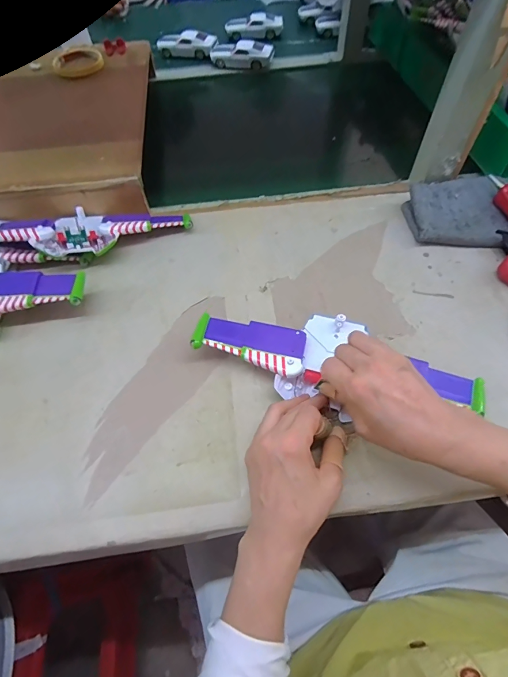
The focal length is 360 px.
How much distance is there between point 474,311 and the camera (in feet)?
1.420

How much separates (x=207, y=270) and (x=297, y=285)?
0.390 feet

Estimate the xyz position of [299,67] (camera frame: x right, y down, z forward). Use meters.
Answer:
(0.100, -0.596, 0.790)

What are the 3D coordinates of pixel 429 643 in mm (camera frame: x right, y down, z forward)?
(145, 252, 297)

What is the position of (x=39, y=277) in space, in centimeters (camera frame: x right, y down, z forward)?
(-25.6, -7.3, 43.0)

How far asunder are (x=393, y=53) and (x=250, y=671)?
3.172 feet

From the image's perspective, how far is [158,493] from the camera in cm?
33.8

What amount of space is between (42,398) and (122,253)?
0.210m

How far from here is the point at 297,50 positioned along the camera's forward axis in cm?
83.0

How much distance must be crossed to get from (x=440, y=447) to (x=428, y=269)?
27.5 cm

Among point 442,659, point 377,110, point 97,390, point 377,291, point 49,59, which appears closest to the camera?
point 442,659

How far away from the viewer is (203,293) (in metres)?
0.457

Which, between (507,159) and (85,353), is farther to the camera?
(507,159)

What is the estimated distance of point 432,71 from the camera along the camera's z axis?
0.641 meters

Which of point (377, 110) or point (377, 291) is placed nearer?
point (377, 291)

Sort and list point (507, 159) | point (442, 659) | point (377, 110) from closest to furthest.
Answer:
point (442, 659)
point (507, 159)
point (377, 110)

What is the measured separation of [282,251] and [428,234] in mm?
192

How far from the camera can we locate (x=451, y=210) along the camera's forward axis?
0.486 m

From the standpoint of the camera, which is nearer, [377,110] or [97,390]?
[97,390]

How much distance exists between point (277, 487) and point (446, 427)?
13.9cm

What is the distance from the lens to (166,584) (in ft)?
3.002

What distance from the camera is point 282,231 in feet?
1.678

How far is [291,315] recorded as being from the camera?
0.443 meters
